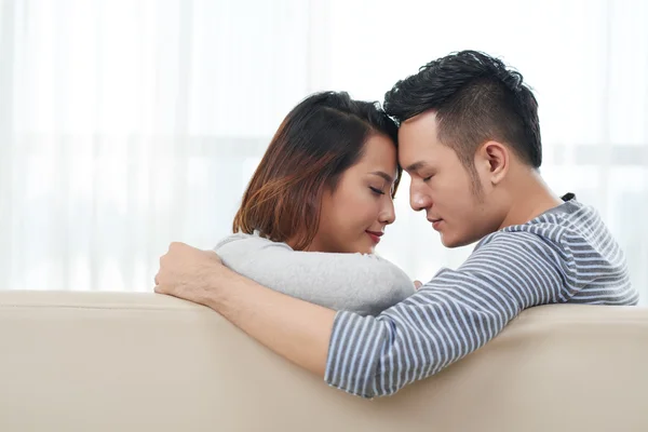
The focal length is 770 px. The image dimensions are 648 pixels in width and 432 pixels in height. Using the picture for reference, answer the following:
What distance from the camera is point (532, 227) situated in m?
1.22

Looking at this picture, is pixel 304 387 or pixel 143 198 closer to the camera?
pixel 304 387

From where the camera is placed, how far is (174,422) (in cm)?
110

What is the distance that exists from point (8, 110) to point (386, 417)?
323 cm

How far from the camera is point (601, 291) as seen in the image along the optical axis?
1269 mm

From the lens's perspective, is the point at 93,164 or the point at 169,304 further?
the point at 93,164

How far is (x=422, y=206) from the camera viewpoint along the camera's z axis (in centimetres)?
161

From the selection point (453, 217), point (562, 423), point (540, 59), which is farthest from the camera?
point (540, 59)

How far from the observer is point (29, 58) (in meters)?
3.75

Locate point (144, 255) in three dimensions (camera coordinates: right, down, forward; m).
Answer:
(-0.86, 0.19, 3.70)

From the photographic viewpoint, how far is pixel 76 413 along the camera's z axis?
111 cm

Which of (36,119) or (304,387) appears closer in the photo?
(304,387)

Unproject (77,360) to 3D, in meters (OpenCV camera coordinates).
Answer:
(-0.35, 0.21, 1.10)

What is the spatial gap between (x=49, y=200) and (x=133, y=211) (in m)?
0.42

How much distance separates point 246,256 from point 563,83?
282 centimetres

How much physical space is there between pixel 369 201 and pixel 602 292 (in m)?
0.57

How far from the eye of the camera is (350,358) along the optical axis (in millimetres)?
1030

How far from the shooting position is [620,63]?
3.71 meters

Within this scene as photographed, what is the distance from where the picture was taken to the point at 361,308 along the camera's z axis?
45.7 inches

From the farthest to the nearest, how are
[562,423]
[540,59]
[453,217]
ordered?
[540,59] → [453,217] → [562,423]

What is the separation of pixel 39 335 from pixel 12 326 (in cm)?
4

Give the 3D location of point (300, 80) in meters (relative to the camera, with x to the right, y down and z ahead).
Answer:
(-0.11, -0.65, 3.69)

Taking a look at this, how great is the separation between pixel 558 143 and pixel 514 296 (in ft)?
9.00
